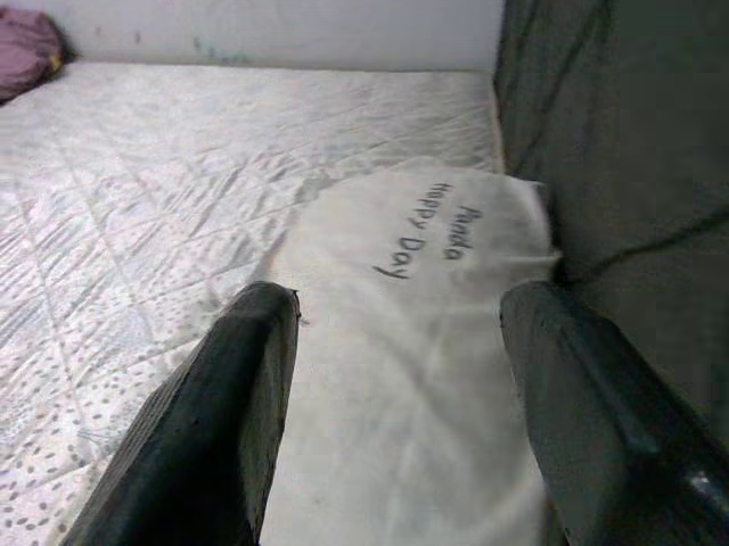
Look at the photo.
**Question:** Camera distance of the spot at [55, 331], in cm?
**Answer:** approximately 58.9 cm

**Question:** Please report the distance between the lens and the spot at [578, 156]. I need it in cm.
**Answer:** approximately 43.1 cm

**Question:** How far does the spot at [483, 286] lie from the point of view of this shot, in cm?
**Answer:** approximately 38.9 cm

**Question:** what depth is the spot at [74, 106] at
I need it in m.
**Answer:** approximately 1.143 m

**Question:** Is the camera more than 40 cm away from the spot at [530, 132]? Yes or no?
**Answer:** yes

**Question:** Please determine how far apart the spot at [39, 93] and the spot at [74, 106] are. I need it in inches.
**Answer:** approximately 6.2 in

